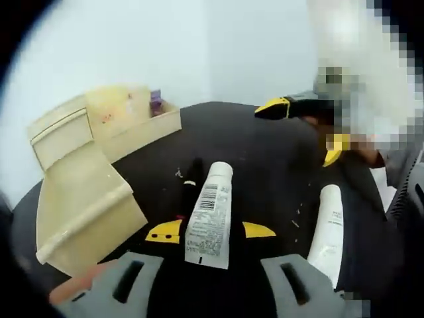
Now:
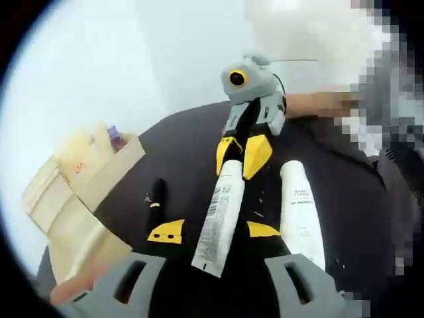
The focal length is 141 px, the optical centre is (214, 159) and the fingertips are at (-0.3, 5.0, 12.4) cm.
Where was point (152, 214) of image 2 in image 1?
[183, 191]
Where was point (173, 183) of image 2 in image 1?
[207, 166]
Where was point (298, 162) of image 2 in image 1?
[338, 188]
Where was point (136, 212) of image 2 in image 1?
[160, 184]
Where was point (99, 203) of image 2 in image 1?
[117, 159]
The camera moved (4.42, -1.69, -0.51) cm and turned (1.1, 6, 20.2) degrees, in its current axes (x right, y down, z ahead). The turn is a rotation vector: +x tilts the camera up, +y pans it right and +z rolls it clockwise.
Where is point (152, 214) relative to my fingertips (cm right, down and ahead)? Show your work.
Match in image 1: (183, 191)
Lens distortion: too large to triangulate
Depth by eye ≈ 15.3 cm
Right of the camera ≈ -7.8 cm
Down from the camera ≈ 6.9 cm
From the fingertips = (right, down, depth) − fingertips = (-7.8, 6.9, 15.3) − (-0.3, 5.0, 12.4) = (-7.5, 1.9, 2.9) cm
Between the fingers? no
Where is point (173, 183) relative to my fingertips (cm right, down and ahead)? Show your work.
Match in image 1: (207, 166)
Lens distortion: too large to triangulate
Depth by eye ≈ 21.1 cm
Right of the camera ≈ -6.4 cm
Down from the camera ≈ 3.7 cm
From the fingertips = (right, down, depth) − fingertips = (-6.4, 3.7, 21.1) − (-0.3, 5.0, 12.4) = (-6.1, -1.3, 8.7) cm
Between the fingers? no
